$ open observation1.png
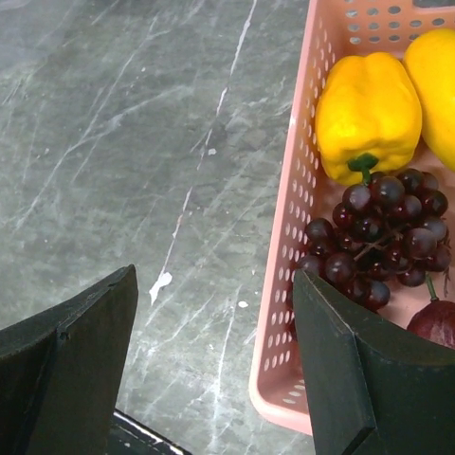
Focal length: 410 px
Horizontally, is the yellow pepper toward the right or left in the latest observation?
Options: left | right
right
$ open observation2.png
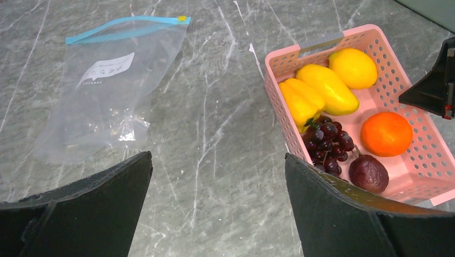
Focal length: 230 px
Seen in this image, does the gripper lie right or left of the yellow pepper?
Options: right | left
left
